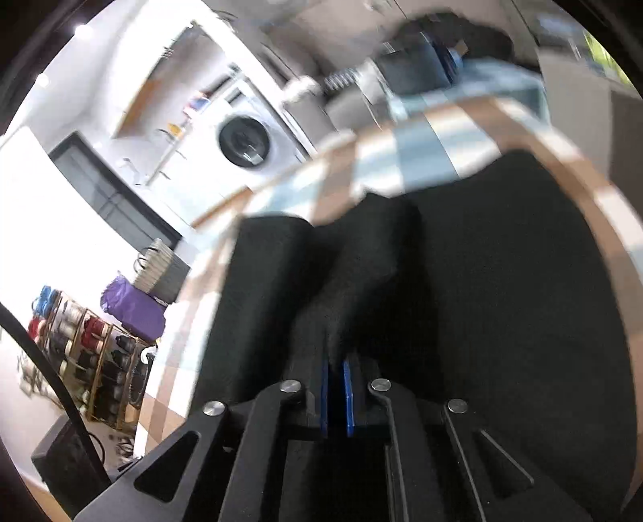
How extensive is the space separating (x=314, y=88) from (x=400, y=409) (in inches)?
82.04

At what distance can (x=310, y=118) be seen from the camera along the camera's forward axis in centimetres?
161.6

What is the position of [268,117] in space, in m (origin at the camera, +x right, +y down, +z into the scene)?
(-0.571, -1.429, 1.828)

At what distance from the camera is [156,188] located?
2.352 m

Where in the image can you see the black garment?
(362,273)

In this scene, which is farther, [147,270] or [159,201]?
[159,201]

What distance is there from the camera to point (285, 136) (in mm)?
1974

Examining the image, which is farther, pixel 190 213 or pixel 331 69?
pixel 190 213

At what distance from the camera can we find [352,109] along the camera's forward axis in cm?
150.2

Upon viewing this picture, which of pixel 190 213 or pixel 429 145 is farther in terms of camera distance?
pixel 190 213

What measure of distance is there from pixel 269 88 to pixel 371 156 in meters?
1.983

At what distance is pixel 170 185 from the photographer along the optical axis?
91.82 inches

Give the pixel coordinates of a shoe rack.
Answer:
[92, 361]

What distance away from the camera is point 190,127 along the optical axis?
6.011 feet

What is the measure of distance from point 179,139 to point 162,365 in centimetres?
255.9

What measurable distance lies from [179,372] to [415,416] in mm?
404

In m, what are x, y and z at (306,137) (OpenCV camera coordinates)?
(-0.206, -1.118, 1.764)

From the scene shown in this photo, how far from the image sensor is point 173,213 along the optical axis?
261.1 cm

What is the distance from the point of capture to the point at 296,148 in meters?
2.070
